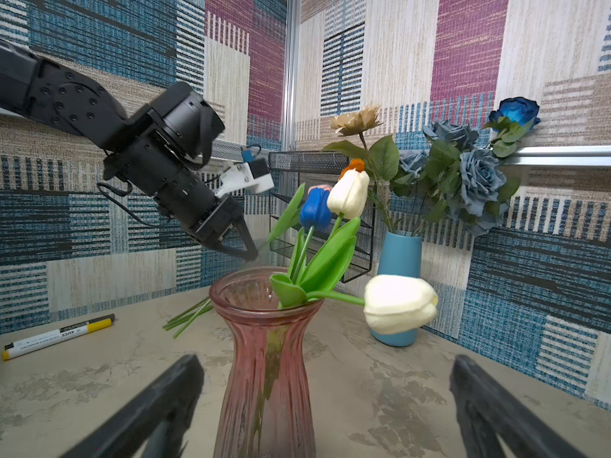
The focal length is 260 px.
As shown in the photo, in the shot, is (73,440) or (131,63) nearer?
(73,440)

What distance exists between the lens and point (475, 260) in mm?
545

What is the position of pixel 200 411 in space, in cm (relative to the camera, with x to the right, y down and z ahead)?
(-14.3, 23.5, 36.9)

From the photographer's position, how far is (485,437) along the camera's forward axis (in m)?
0.08

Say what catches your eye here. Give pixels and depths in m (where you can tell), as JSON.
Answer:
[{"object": "blue vase", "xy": [399, 254], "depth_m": 0.496}, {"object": "pink glass vase", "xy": [264, 357]}]

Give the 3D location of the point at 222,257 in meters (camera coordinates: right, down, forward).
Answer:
(-0.269, 0.089, 0.873)

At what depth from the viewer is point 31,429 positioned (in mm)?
344

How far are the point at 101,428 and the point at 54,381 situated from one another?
0.51 meters

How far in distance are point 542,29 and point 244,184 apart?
583 millimetres

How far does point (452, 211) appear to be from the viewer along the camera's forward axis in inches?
18.04

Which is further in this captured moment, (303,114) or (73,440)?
(303,114)

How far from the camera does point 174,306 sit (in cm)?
65.6

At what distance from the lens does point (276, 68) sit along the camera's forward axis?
0.90 meters

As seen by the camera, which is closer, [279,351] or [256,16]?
[279,351]

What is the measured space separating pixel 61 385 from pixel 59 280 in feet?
1.01

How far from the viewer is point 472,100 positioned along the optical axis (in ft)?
1.69

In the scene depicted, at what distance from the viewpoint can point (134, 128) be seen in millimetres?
301

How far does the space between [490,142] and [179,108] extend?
1.731 ft
